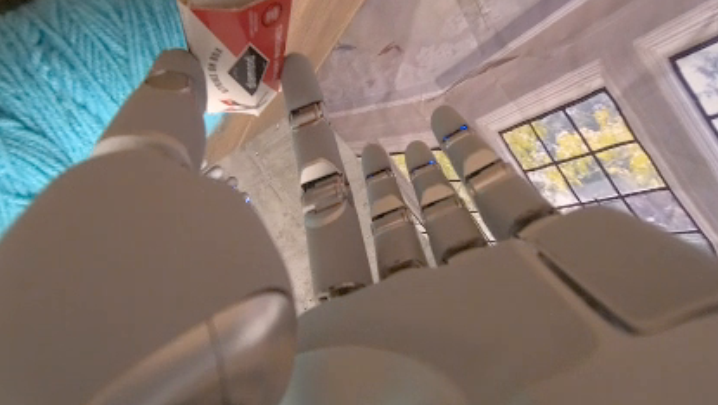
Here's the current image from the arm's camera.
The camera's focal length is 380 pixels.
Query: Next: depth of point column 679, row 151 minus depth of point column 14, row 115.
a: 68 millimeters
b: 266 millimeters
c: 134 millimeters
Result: b
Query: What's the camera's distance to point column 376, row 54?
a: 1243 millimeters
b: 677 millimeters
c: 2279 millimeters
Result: b
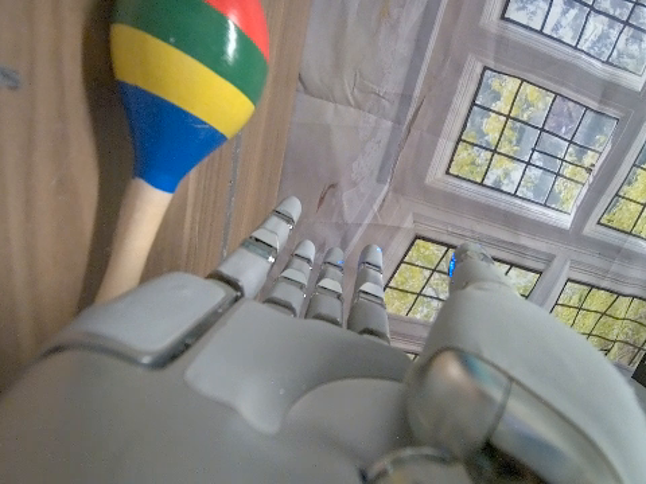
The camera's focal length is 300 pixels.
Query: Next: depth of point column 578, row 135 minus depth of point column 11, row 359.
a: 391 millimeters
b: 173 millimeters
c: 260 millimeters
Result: a
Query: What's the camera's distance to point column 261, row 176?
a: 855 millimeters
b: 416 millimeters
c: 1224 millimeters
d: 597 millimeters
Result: b
